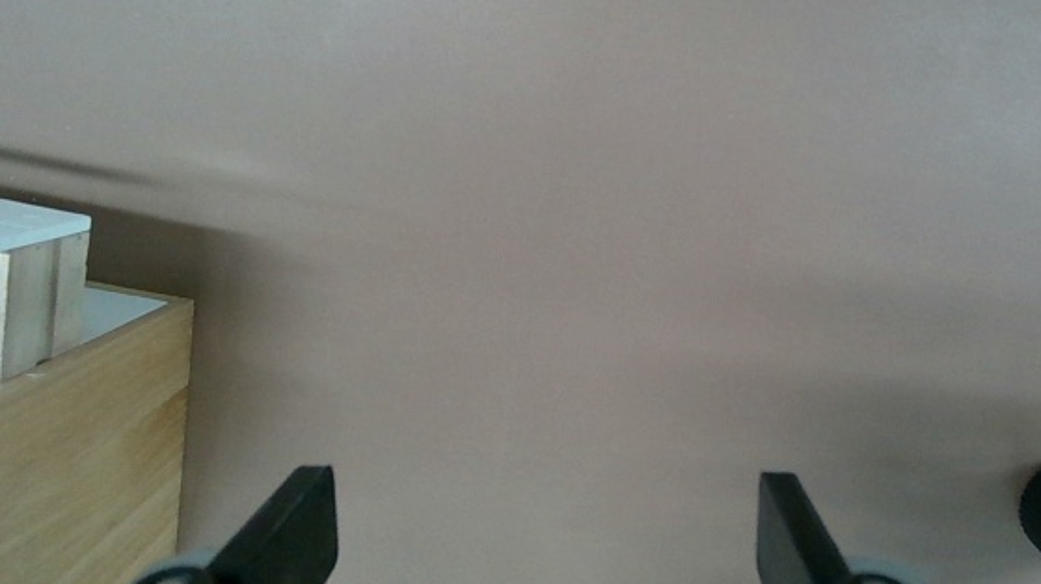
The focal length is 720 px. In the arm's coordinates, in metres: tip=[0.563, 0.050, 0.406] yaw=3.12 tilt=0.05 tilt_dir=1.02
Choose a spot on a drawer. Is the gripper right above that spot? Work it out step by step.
Drawer: pixel (43, 278)
Where the gripper would land: (594, 219)
Offset right in the image: about -0.326 m
Offset up in the image: about -0.011 m
Image right, in the arm's axes = (cos(yaw), sin(yaw)) = (cos(3.12), sin(3.12)) = (-1.000, 0.022)
Image up, in the arm's axes = (-sin(yaw), cos(yaw)) = (-0.022, -1.000)
Move = offset right * image right + offset up * image up = -0.326 * (-1.000, 0.022) + (-0.011) * (-0.022, -1.000) = (0.326, 0.004) m
Target = tip + move = (0.563, 0.050) + (0.326, 0.004) = (0.889, 0.054) m
Distance to move = sqrt(0.326^2 + 0.004^2) = 0.326 m
Lined up (within 0.02 m)? 0.326 >= 0.02, so no
